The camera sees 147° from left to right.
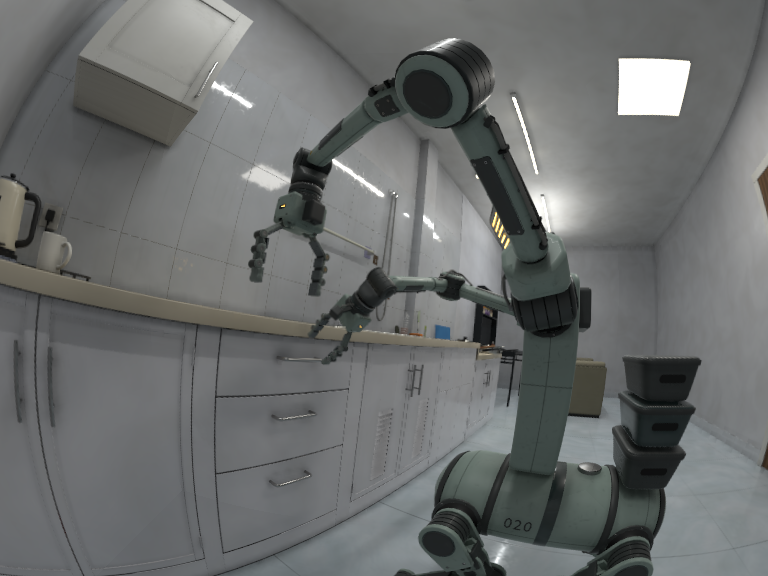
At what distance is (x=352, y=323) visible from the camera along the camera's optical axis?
695 mm

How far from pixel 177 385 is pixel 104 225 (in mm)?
745

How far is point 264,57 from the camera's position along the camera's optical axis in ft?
4.030

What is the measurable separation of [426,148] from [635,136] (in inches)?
81.41

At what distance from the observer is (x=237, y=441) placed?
635mm

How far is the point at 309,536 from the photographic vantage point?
800mm

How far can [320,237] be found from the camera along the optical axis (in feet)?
5.493

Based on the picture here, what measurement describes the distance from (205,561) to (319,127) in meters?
2.089

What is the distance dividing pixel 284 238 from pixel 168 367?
104.4cm

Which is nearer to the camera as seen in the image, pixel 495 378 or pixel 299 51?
pixel 299 51

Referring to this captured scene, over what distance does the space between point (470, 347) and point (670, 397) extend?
5.658ft

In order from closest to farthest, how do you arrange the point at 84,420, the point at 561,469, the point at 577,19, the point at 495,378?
1. the point at 84,420
2. the point at 561,469
3. the point at 577,19
4. the point at 495,378

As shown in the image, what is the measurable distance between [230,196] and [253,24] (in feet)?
3.577

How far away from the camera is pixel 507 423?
2.670 meters

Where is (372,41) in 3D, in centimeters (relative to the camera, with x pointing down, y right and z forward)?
(-169.2, -7.9, 156.3)

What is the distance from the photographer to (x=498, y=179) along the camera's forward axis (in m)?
0.293

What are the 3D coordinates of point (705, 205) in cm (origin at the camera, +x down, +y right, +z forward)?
(-89.6, 349.0, 178.6)

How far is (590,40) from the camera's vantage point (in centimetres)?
111.3

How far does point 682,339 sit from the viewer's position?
2511 millimetres

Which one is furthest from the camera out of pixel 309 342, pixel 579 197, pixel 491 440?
pixel 579 197

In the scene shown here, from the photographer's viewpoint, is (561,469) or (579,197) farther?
(579,197)

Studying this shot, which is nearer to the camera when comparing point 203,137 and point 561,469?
point 561,469

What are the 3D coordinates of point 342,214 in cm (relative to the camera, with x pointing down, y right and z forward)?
(-46.0, -26.0, 182.2)
